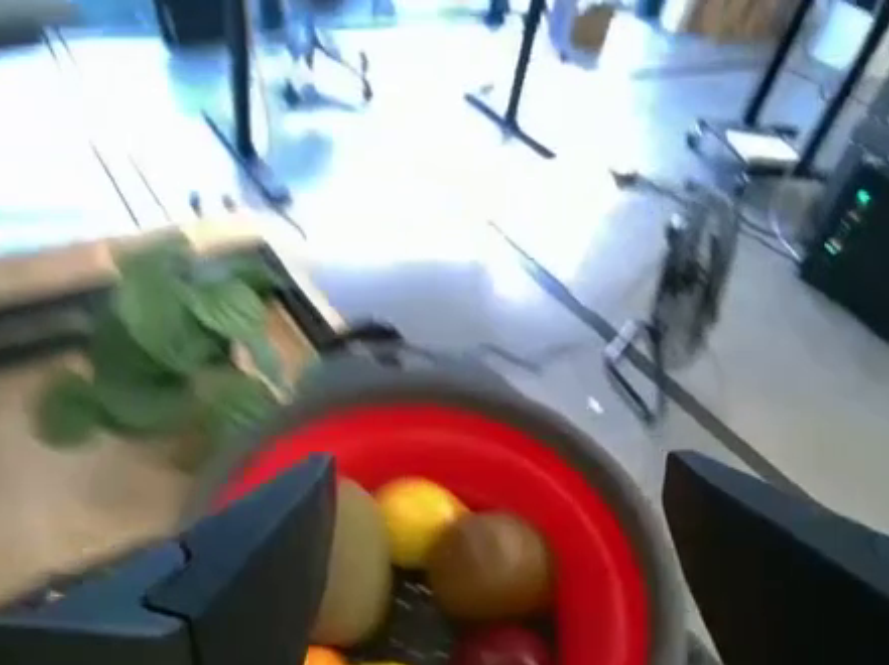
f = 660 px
Toward the brown oval fruit near <488, 557>, the small orange fruit near <323, 663> must move in the image in this vertical direction: up.
Left/right direction to push the small orange fruit near <323, 663> to the brown oval fruit near <488, 557>: right.
